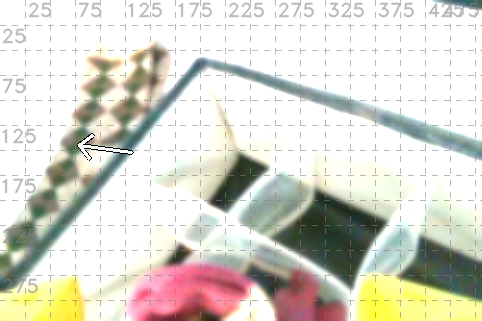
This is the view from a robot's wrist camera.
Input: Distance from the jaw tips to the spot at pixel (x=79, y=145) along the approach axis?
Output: 23.0 centimetres more.
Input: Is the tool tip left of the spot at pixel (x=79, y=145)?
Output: no
